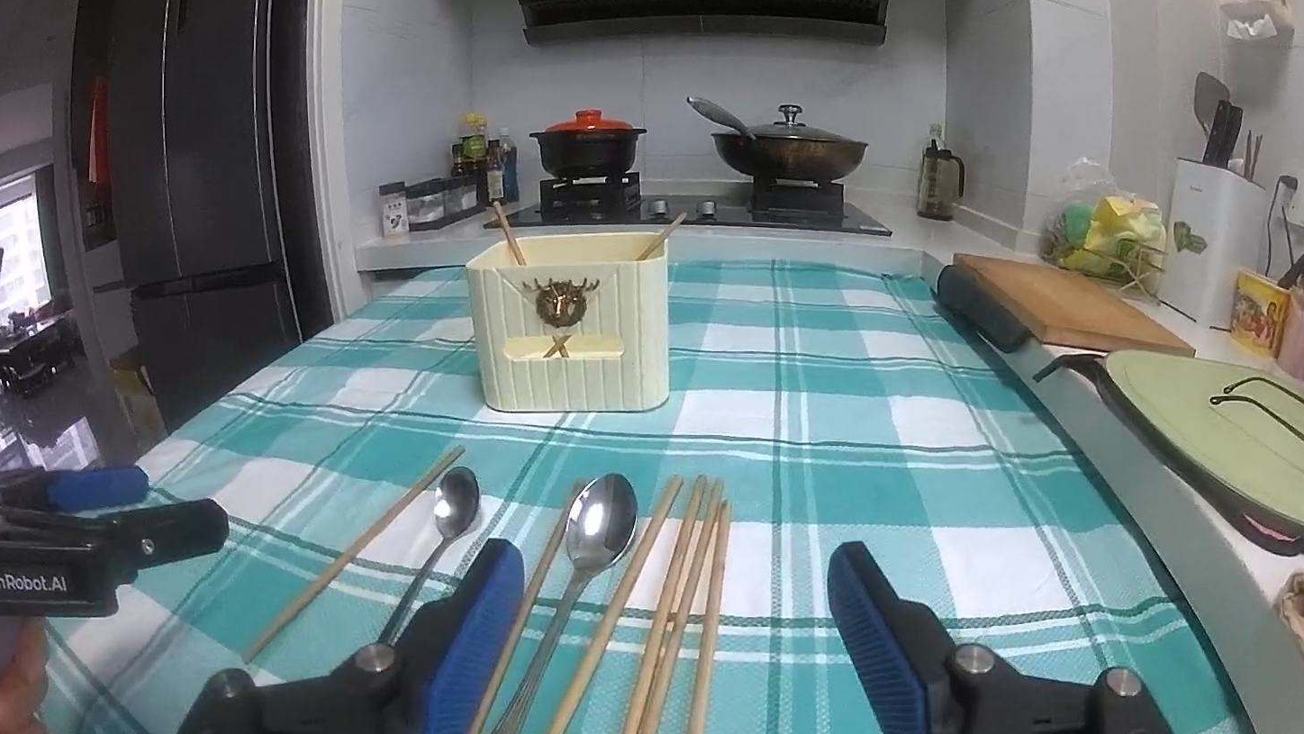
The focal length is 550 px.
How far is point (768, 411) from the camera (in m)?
0.44
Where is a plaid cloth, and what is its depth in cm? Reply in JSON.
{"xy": [845, 414], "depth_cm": 43.4}
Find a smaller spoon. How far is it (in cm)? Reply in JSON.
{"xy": [455, 500], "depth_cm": 31.0}
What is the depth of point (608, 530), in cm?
29.5
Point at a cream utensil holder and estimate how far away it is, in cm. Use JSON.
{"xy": [584, 289], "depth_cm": 39.7}
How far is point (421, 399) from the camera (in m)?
0.47
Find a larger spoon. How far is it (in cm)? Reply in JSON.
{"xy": [604, 512], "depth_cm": 30.3}
